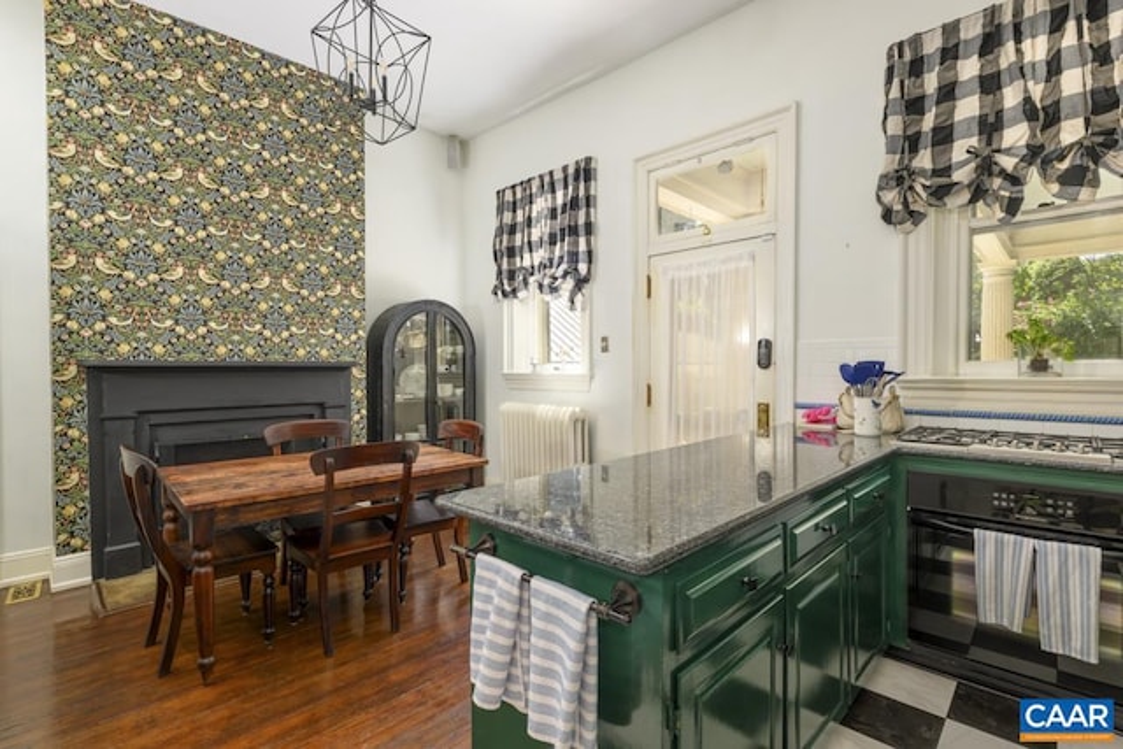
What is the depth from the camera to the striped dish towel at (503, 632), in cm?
119.0
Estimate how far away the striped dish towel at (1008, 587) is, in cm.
190.1
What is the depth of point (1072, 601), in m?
1.782
